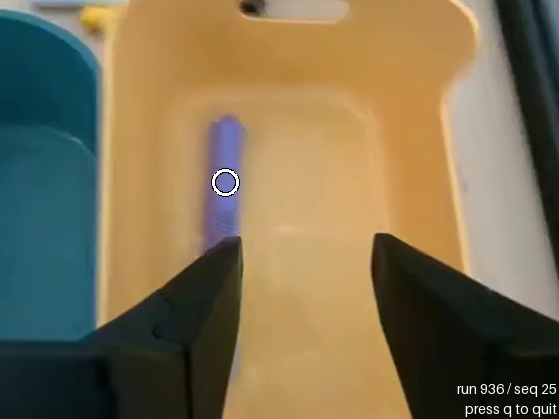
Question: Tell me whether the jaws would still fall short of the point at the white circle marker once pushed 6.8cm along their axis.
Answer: Yes.

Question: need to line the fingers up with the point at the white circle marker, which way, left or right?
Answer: Left.

